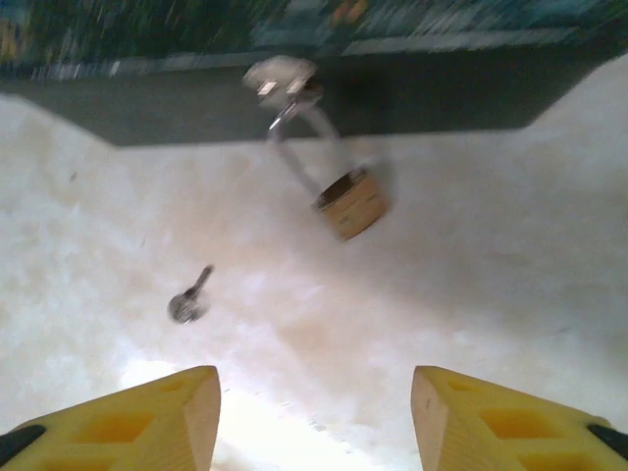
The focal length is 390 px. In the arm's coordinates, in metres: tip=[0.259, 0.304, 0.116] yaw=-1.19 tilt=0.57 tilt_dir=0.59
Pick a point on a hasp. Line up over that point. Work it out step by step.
Hasp: at (280, 77)
Spot straight below the gripper: (342, 330)
Error right in the image ≈ -0.016 m
Error up in the image ≈ 0.095 m
Image right, in the arm's axes = (cos(yaw), sin(yaw)) = (cos(-1.19), sin(-1.19)) = (0.372, -0.928)
Image up, in the arm's axes = (-sin(yaw), cos(yaw)) = (0.928, 0.372)
Move = error right × image right + error up × image up = -0.016 × (0.372, -0.928) + 0.095 × (0.928, 0.372) = (0.082, 0.050) m
Goal = tip + move = (0.259, 0.304) + (0.082, 0.050) = (0.341, 0.354) m
Length of the move = √(0.082² + 0.050²) = 0.096 m
Lined up already (within 0.02 m)? 0.096 ≥ 0.02, so no
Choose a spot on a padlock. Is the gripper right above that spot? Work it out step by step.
Padlock: at (351, 204)
Spot straight below the gripper: (342, 330)
Error right in the image ≈ 0.006 m
Error up in the image ≈ 0.061 m
Image right, in the arm's axes = (cos(yaw), sin(yaw)) = (cos(-1.19), sin(-1.19)) = (0.372, -0.928)
Image up, in the arm's axes = (-sin(yaw), cos(yaw)) = (0.928, 0.372)
Move = error right × image right + error up × image up = 0.006 × (0.372, -0.928) + 0.061 × (0.928, 0.372) = (0.059, 0.017) m
Goal = tip + move = (0.259, 0.304) + (0.059, 0.017) = (0.318, 0.321) m
Length of the move = √(0.059² + 0.017²) = 0.061 m
Lined up (within 0.02 m)? 0.061 ≥ 0.02, so no
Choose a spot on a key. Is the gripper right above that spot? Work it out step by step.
Key: at (188, 297)
Spot straight below the gripper: (342, 330)
Error right in the image ≈ -0.083 m
Error up in the image ≈ 0.016 m
Image right, in the arm's axes = (cos(yaw), sin(yaw)) = (cos(-1.19), sin(-1.19)) = (0.372, -0.928)
Image up, in the arm's axes = (-sin(yaw), cos(yaw)) = (0.928, 0.372)
Move = error right × image right + error up × image up = -0.083 × (0.372, -0.928) + 0.016 × (0.928, 0.372) = (-0.016, 0.083) m
Goal = tip + move = (0.259, 0.304) + (-0.016, 0.083) = (0.243, 0.387) m
Length of the move = √((-0.016)² + 0.083²) = 0.085 m
Lined up (within 0.02 m)? 0.085 ≥ 0.02, so no
